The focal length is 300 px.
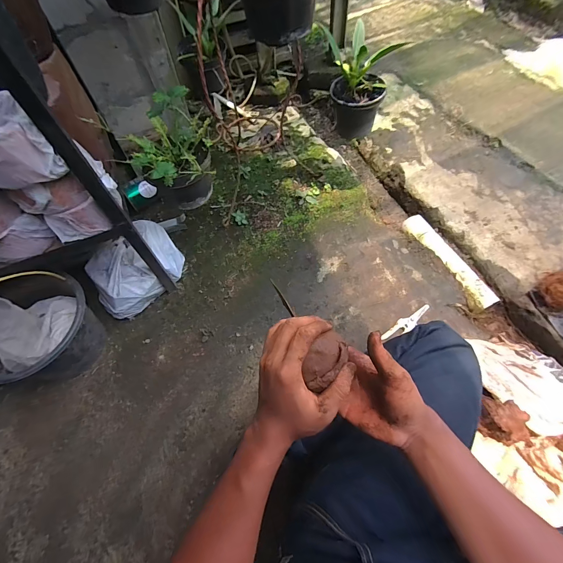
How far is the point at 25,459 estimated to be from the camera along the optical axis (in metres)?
0.757

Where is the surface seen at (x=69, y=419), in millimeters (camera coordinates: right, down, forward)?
(-561, 365, 795)

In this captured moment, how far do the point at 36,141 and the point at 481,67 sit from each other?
2028 millimetres

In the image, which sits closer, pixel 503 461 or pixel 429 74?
pixel 503 461

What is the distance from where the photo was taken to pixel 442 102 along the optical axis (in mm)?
1376

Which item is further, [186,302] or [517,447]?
[186,302]

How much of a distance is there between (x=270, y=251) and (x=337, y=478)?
70.4cm

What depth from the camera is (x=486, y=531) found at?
0.303 m

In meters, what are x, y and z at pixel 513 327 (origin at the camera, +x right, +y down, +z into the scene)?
(0.700, 0.140, 0.907)

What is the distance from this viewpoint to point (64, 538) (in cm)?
67.5

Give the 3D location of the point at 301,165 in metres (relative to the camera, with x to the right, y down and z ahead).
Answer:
(0.082, -0.469, 1.219)

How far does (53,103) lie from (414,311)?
99.6 centimetres

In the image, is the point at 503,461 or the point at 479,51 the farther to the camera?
the point at 479,51

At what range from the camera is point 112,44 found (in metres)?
0.903

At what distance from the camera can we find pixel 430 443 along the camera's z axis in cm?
33.5

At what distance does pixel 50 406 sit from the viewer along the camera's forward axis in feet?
2.669

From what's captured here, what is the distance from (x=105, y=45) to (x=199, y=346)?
939mm

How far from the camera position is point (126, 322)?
36.05 inches

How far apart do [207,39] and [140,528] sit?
1.437 metres

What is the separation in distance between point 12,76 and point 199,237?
0.666 metres

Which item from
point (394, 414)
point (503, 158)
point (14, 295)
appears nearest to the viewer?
point (394, 414)

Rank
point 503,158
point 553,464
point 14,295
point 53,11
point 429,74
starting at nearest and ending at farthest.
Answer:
point 553,464, point 14,295, point 53,11, point 503,158, point 429,74

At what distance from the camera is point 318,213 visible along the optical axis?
109.3 cm
